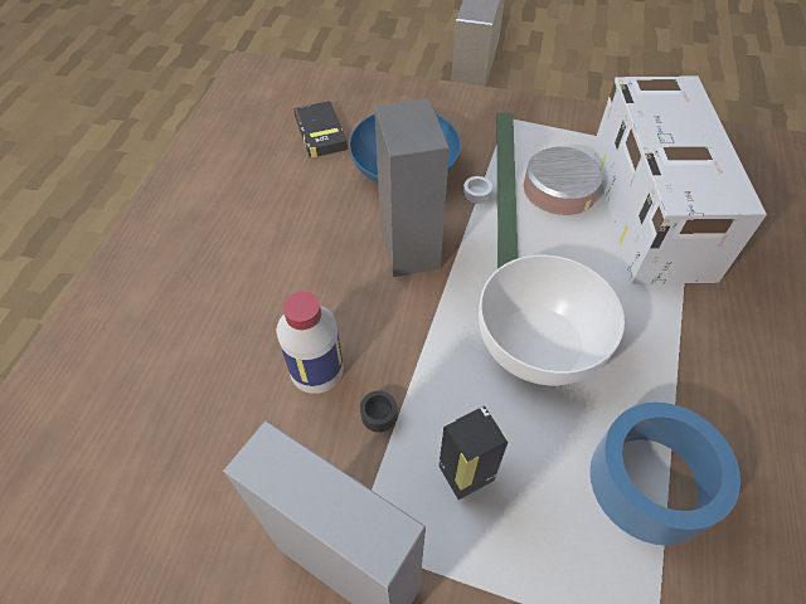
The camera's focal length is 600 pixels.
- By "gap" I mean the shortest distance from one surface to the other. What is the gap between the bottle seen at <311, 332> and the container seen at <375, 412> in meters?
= 0.04
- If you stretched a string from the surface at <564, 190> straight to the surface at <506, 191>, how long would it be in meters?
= 0.07
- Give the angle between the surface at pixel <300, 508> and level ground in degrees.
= 0
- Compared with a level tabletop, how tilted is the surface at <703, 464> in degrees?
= 90
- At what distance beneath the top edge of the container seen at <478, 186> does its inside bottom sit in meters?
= 0.01
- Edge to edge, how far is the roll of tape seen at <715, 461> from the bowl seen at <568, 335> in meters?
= 0.04
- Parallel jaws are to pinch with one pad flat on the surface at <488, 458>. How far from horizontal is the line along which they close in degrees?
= 1
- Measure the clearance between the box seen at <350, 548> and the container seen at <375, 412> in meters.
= 0.09
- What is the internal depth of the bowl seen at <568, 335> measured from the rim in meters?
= 0.05
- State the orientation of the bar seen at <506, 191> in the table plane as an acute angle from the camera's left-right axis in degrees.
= 85
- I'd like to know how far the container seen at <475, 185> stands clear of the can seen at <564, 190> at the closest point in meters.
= 0.04
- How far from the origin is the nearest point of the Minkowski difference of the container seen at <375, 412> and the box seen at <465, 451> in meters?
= 0.06
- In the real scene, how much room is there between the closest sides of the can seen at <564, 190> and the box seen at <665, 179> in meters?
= 0.01
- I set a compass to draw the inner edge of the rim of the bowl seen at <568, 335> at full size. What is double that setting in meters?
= 0.13
